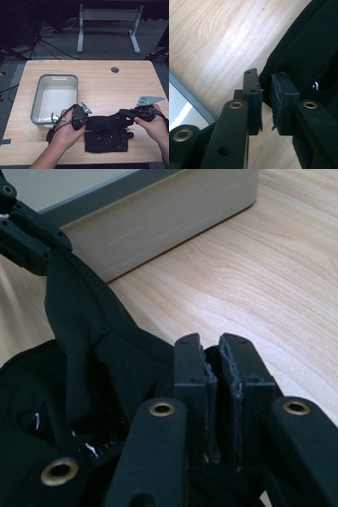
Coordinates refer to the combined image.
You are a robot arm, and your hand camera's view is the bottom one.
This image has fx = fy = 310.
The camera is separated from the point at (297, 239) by 11 inches.
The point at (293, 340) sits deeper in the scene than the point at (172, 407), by 6 inches.
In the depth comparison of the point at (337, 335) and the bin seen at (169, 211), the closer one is the point at (337, 335).
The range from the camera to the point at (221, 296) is 10 inches.
